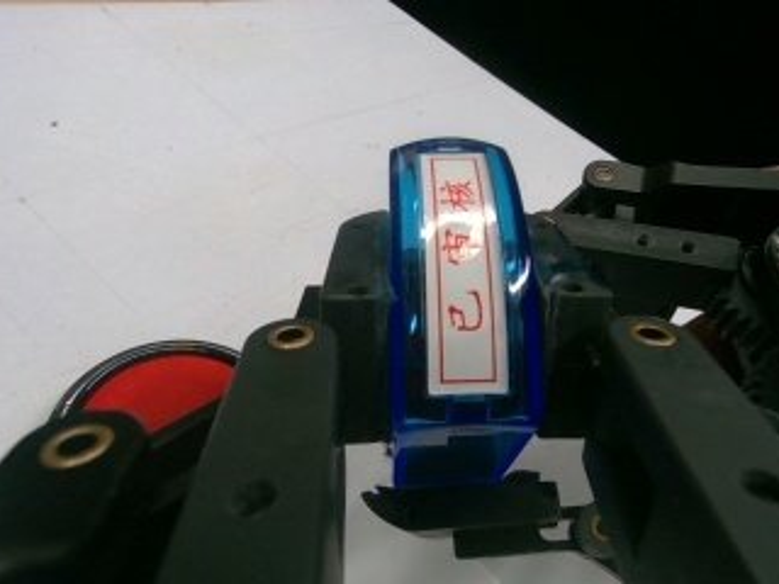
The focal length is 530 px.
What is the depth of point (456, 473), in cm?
10.0
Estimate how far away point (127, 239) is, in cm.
21.4
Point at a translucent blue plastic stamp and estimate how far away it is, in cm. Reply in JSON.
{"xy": [463, 310], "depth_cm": 9.0}
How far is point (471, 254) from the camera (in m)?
0.094
